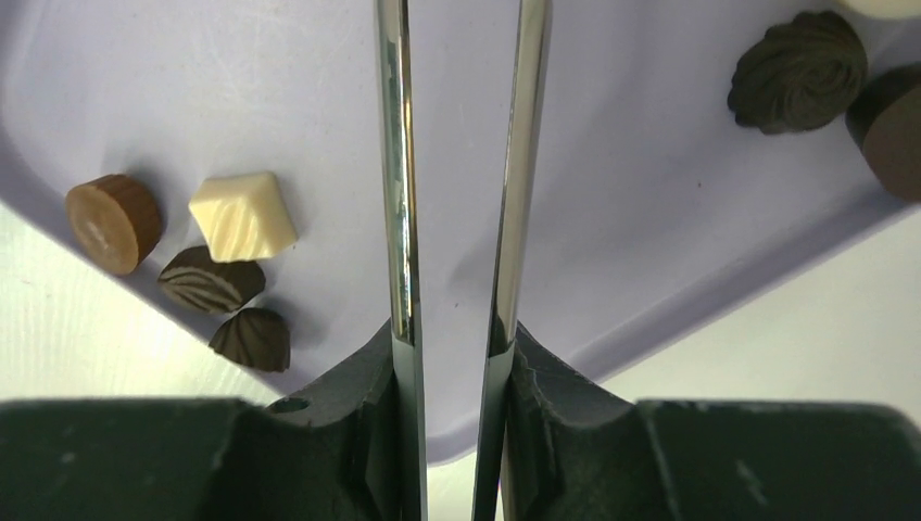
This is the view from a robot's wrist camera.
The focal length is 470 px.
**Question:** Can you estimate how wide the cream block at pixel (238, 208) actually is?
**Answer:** About 28 millimeters.

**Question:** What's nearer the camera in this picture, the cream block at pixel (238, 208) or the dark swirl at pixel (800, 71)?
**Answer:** The dark swirl.

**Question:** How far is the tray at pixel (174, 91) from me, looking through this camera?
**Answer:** About 147 millimeters.

